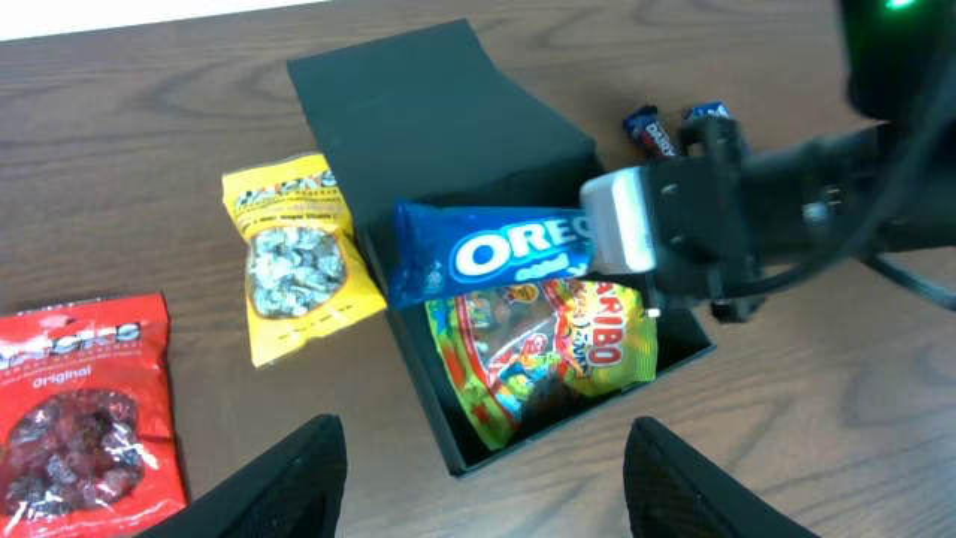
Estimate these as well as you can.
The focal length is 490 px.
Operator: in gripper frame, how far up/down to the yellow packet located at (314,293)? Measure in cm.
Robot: down: 10.6
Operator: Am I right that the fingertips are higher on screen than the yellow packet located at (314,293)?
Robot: no
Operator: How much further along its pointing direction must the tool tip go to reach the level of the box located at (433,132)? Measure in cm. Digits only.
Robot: 36.0
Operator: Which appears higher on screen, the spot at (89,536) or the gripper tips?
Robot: the gripper tips
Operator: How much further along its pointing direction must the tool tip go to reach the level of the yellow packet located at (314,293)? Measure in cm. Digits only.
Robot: 25.2
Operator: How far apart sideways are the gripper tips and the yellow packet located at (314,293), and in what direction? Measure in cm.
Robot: left: 12.6
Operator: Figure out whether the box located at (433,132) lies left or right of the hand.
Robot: left
